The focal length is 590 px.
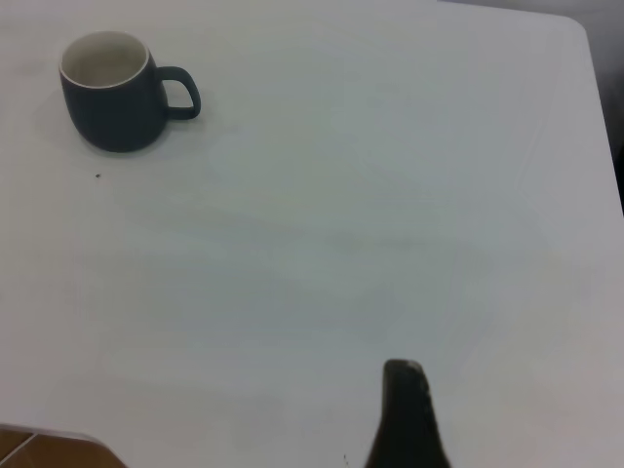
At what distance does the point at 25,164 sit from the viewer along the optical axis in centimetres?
59.7

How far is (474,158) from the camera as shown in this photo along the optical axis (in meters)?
0.619

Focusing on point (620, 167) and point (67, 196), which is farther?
point (620, 167)

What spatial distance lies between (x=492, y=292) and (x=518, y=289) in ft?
0.079

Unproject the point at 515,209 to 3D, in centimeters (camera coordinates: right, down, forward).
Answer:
(20.5, -2.9, 58.6)

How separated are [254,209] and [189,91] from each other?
135 mm

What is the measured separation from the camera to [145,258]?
54.5cm

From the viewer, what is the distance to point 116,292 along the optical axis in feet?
1.726

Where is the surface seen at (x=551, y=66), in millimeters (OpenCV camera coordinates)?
(284, -200, 694)

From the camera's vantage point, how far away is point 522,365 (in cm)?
50.3

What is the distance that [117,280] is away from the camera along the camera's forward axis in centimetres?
53.3

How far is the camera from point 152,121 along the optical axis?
1.942 feet

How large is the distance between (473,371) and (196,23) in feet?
1.657

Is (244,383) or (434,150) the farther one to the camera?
(434,150)

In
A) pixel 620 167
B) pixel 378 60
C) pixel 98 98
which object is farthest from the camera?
pixel 620 167

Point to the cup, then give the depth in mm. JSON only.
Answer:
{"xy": [118, 92], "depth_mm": 538}

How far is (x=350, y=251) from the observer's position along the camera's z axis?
556 mm

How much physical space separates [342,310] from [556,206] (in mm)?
244
